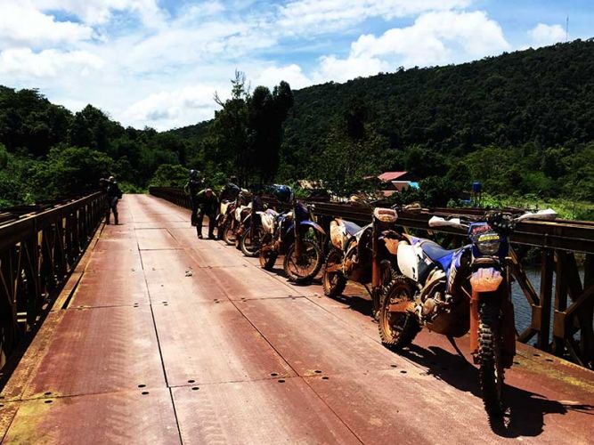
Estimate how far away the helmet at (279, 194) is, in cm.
847.7
